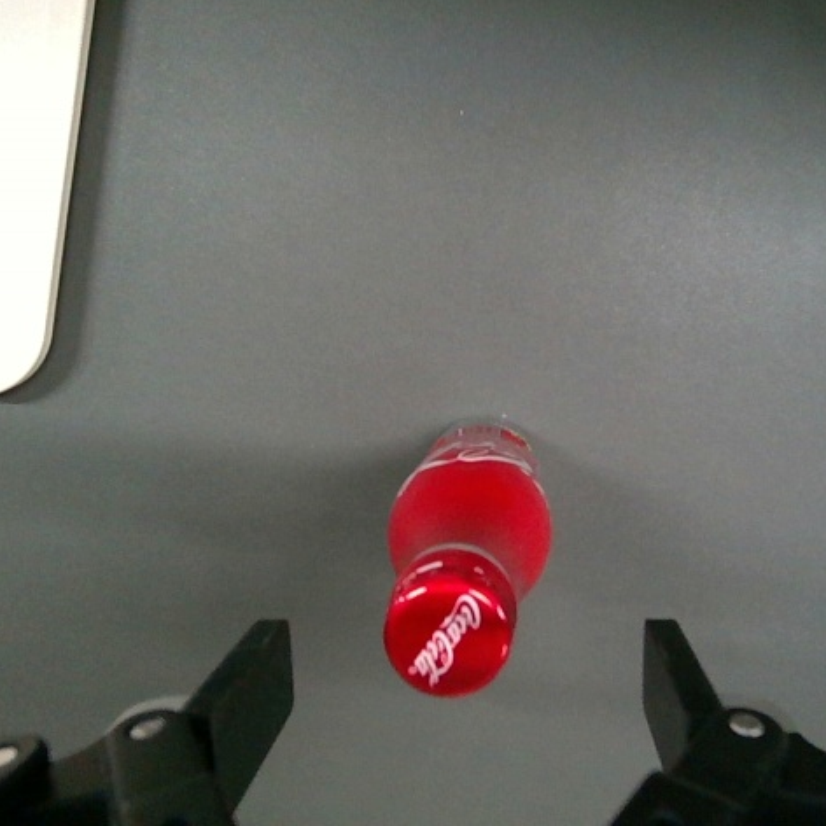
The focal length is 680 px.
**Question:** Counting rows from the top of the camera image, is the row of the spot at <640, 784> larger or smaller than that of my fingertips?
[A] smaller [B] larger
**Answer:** [B]

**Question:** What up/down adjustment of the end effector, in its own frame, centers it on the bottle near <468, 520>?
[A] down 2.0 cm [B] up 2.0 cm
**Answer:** [B]

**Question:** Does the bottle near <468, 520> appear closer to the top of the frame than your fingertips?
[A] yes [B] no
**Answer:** [A]

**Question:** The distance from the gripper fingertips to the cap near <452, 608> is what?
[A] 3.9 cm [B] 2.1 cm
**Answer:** [B]

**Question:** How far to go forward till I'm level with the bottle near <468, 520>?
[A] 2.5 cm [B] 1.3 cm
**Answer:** [A]

